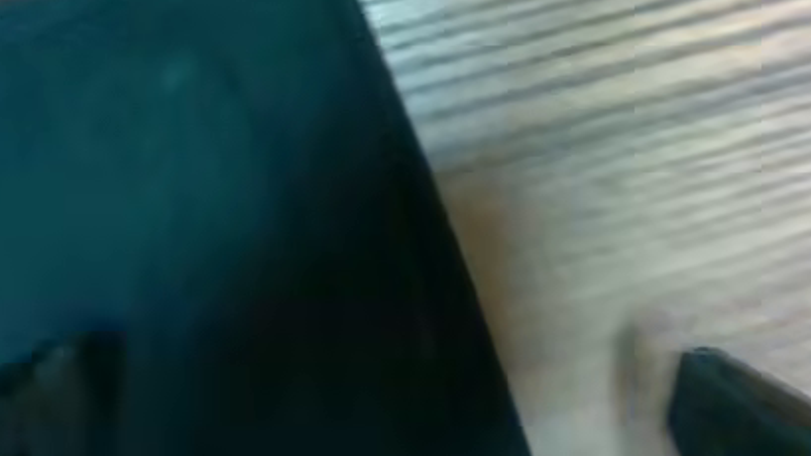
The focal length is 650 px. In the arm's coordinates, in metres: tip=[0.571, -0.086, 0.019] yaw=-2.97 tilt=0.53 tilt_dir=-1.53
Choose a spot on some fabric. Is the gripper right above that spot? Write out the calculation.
Fabric: at (110, 149)
Where the gripper would land: (366, 348)
Gap right in the picture ≈ -0.047 m
Gap up in the picture ≈ 0.035 m
Picture right, in the arm's axes = (cos(yaw), sin(yaw)) = (cos(-2.97), sin(-2.97)) = (-0.985, -0.171)
Picture up, in the arm's axes = (-sin(yaw), cos(yaw)) = (0.171, -0.985)
Move = gap right · picture right + gap up · picture up = -0.047 · (-0.985, -0.171) + 0.035 · (0.171, -0.985) = (0.052, -0.026) m
Goal = tip + move = (0.571, -0.086) + (0.052, -0.026) = (0.623, -0.112) m
Length of the move = √(0.052² + (-0.026)²) = 0.058 m
Lined up (within 0.02 m)? 0.058 ≥ 0.02, so no
